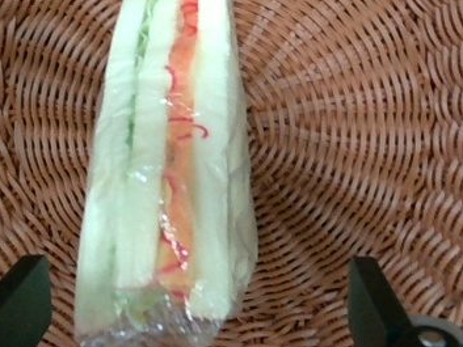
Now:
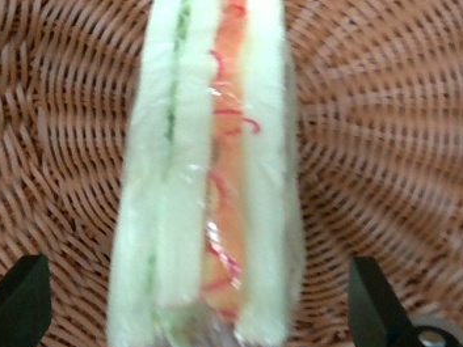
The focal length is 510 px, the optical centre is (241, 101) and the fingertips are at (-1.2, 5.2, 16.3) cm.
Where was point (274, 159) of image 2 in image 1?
[220, 159]
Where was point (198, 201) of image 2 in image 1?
[153, 197]
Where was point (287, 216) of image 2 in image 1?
[235, 210]
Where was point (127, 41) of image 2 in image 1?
[95, 58]
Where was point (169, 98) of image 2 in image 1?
[129, 109]
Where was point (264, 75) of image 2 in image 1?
[211, 86]
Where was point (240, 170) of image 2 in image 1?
[189, 170]
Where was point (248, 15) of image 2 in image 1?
[199, 33]
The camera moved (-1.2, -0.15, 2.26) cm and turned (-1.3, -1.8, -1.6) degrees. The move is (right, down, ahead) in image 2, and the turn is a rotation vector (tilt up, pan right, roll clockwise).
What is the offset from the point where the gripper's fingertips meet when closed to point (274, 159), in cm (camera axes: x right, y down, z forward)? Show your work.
Same point in image 1: (220, 159)
Lens distortion: small
Without the rotation = (220, 159) rotated by (1.3, 1.8, 1.6) degrees = (235, 147)
Disparity in x = 235 - 274 = -39 px
Pixels from centre = 235 - 241 = -6 px
Depth = (focal length * move right - pixels from centre * move ahead) / disparity = (510 * (-1.2) - (-6) * 2.26) / (-39) = (-612 - (-13.56)) / (-39) = -598.44 / (-39) = 15.3 cm
Right of the camera = (x - centre x) * depth / focal length = (274 - 241) * 15.3 / 510 = 1.0 cm
Down from the camera = (y - centre y) * depth / focal length = (159 - 101) * 15.3 / 510 = 1.7 cm
Offset = (right, down, depth) - fingertips = (1.0, 1.7, 15.3) - (-1.2, 5.2, 16.3) = (2.2, -3.5, -1.0) cm
If I closed now, would that point be between the fingertips? no
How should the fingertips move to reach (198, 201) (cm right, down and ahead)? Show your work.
Same point in image 1: (153, 197)
Lens distortion: small
Without the rotation = (153, 197) rotated by (1.3, 1.8, 1.6) degrees = (167, 182)
Disparity in x = 167 - 198 = -31 px
Pixels from centre = 167 - 241 = -74 px
Depth = (focal length * move right - pixels from centre * move ahead) / disparity = (510 * (-1.2) - (-74) * 2.26) / (-31) = (-612 - (-167.24)) / (-31) = -444.76 / (-31) = 14.3 cm
Right of the camera = (x - centre x) * depth / focal length = (198 - 241) * 14.3 / 510 = -1.2 cm
Down from the camera = (y - centre y) * depth / focal length = (201 - 101) * 14.3 / 510 = 2.8 cm
Offset = (right, down, depth) - fingertips = (-1.2, 2.8, 14.3) - (-1.2, 5.2, 16.3) = (0.0, -2.4, -2.0) cm
If I closed now, would that point be between the fingertips? no
